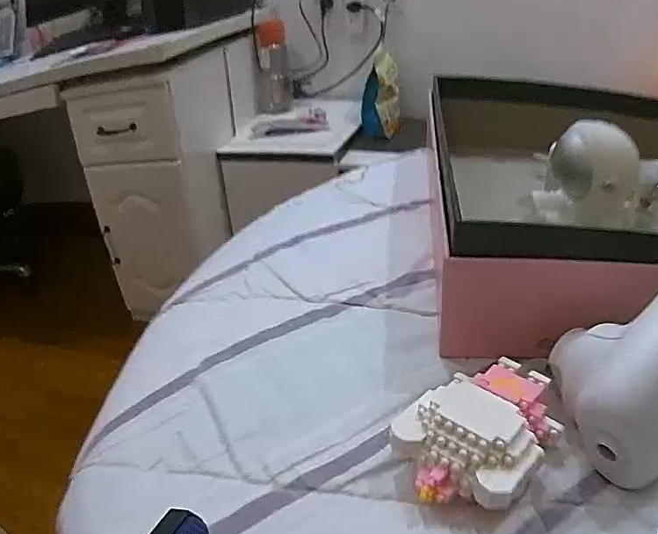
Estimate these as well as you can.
Q1. Roughly how far is the surface at (37, 328) from the surface at (399, 134) in the actual scene? Answer in cm.
A1. 119.0 centimeters

Q2. How far is the surface at (235, 184) from the surface at (356, 388)? Answer in cm.
A2. 116.7 centimeters

Q3. Please identify which of the surface at (37, 328) and the surface at (302, 495) is nearest the camera.
A3. the surface at (302, 495)

Q4. The surface at (235, 184) is further than the surface at (356, 388) by how much? Answer in cm.
A4. 111.4 centimeters

Q5. how far the surface at (417, 346) from the surface at (566, 339)
Answer in cm.
A5. 6.1 centimeters

Q6. The surface at (417, 346) closer than 33 centimeters to the lens?
A6. yes

Q7. Find the distance between the surface at (399, 134) and the camera. Answer in cm.
A7. 135.3 centimeters

